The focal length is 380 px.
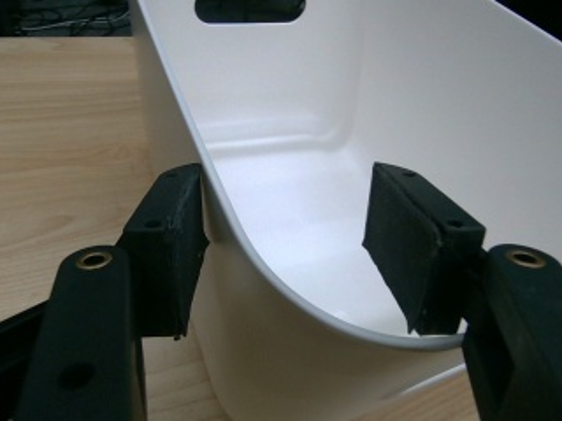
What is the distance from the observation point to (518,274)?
0.232ft

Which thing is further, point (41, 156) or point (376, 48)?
point (376, 48)

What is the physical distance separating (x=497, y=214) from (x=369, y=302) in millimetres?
91

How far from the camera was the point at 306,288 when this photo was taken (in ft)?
0.793

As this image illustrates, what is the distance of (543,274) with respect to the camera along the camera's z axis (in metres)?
0.071

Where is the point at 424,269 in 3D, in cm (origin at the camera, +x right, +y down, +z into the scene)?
(3.2, 1.3, 8.6)

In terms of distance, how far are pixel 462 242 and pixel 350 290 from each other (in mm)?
171

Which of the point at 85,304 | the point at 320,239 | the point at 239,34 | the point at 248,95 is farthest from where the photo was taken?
the point at 248,95

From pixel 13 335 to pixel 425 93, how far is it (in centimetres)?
26.9

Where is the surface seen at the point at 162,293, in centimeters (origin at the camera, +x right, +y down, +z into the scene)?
(-2.5, 1.8, 8.1)

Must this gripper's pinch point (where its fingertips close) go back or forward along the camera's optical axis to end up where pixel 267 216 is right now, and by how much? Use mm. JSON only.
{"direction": "forward", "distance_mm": 165}

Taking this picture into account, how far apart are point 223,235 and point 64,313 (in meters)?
0.043

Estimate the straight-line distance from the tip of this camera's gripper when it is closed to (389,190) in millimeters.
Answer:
29

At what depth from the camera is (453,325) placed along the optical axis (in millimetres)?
88

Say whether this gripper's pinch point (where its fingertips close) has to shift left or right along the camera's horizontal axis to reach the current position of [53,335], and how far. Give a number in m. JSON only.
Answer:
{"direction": "left", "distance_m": 0.034}

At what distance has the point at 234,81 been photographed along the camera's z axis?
304mm

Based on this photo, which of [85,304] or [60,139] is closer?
[85,304]

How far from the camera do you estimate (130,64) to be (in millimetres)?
375

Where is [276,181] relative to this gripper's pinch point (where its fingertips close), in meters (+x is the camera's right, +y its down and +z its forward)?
(-0.003, -0.018, 0.187)

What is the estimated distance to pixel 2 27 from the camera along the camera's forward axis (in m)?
1.218

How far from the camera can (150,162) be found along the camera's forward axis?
0.292 metres

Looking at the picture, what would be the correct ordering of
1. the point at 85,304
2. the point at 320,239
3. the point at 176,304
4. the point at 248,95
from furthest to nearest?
the point at 248,95 → the point at 320,239 → the point at 176,304 → the point at 85,304

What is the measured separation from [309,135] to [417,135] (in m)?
0.091

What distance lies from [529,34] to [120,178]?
0.270 m

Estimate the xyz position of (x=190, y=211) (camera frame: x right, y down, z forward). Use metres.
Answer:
(-0.022, 0.000, 0.093)

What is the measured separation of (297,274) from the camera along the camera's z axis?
248 mm

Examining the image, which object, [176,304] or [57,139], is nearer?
[176,304]
